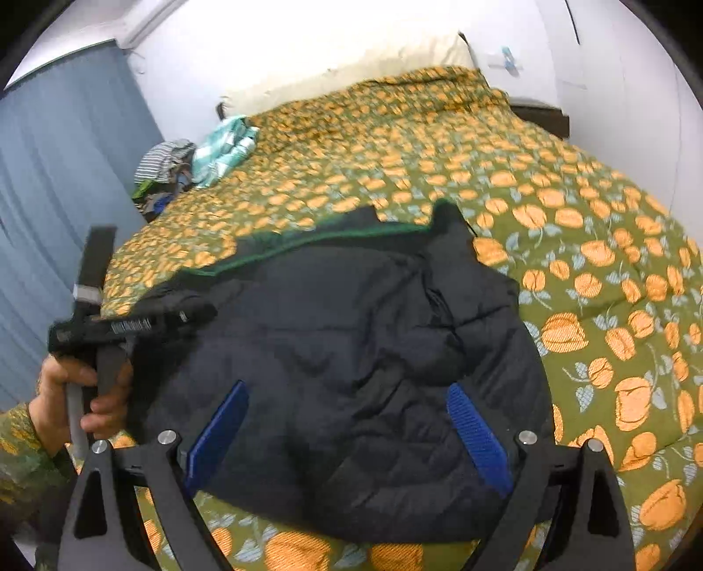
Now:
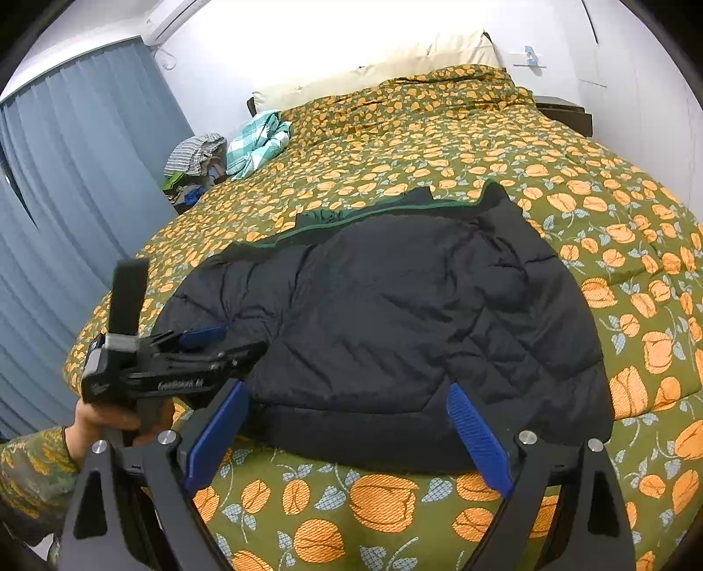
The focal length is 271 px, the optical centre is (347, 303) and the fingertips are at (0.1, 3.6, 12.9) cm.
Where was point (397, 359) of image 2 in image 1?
[295, 437]
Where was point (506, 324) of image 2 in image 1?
[430, 399]
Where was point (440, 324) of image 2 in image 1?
[347, 398]
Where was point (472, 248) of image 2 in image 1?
[405, 299]
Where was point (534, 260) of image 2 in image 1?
[474, 318]
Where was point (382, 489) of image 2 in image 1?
[296, 548]
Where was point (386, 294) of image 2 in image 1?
[298, 355]
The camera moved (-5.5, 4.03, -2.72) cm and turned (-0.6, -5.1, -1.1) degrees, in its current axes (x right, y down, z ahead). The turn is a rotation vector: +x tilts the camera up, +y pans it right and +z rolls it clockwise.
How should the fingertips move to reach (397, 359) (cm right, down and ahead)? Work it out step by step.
Match in image 1: (295, 437)
Lens distortion: too large to triangulate
Estimated depth ≈ 17.5 cm
Right of the camera ≈ 3.4 cm
Down from the camera ≈ 3.7 cm
From the fingertips = (right, down, depth) - fingertips = (3.4, 3.7, 17.5) - (0.1, 3.6, 12.9) = (3.3, 0.1, 4.6) cm
Would the fingertips close on that exact spot? no
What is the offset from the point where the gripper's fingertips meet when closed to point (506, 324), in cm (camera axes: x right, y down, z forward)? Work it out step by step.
Match in image 1: (430, 399)
Lens distortion: large, but it mostly cancels out here
Without the rotation = (430, 399) rotated by (0.6, 5.1, 1.1) degrees = (455, 401)
Parallax in y = 401 - 324 = 77 px
Pixels from centre = 401 - 303 = 98 px
Depth = (focal length × move down - pixels from centre × move ahead) / parallax = (271 × 4.03 - 98 × (-2.72)) / 77 = (1092.13 - (-266.56)) / 77 = 1358.69 / 77 = 17.6 cm
Right of the camera ≈ 11.9 cm
Down from the camera ≈ 1.6 cm
From the fingertips = (right, down, depth) - fingertips = (11.9, 1.6, 17.6) - (0.1, 3.6, 12.9) = (11.8, -2.0, 4.7) cm
Would the fingertips close on that exact spot? no
